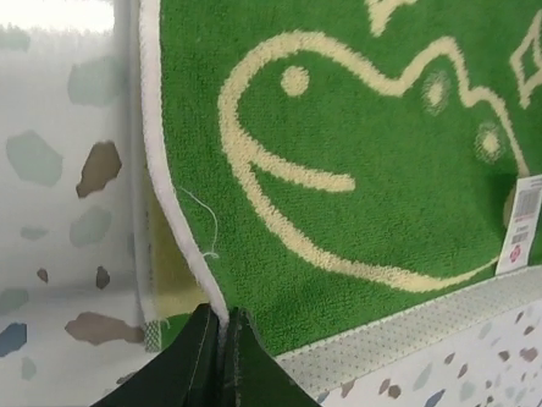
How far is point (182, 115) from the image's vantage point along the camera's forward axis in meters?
0.156

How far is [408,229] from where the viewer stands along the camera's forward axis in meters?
0.202

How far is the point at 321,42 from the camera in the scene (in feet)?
0.599

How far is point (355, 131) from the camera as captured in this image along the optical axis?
19.5cm

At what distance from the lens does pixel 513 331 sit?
0.352 metres

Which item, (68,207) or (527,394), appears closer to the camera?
(68,207)

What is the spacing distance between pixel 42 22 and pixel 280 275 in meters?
0.109

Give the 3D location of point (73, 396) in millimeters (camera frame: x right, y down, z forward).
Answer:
(-74, 72, 169)

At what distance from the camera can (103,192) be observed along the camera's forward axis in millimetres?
159

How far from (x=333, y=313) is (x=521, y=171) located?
0.135 meters

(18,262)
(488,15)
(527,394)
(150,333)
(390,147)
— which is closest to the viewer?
(18,262)

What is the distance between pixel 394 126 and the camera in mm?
207

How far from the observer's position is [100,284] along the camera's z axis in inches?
6.53

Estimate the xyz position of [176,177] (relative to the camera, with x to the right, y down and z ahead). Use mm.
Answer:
(-31, -8, 155)

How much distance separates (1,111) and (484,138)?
20.6 centimetres

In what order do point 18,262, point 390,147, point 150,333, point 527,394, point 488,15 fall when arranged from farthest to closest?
point 527,394, point 488,15, point 390,147, point 150,333, point 18,262

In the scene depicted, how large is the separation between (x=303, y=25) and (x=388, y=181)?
0.072m

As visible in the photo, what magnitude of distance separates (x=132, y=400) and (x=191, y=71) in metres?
0.111

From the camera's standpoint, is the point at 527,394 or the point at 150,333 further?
the point at 527,394

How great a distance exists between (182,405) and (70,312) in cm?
10.6

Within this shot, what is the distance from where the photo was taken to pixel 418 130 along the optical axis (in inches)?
8.43

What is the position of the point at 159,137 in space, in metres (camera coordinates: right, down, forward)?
(-0.035, -0.021, 0.150)

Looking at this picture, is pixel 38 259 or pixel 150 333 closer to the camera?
pixel 38 259
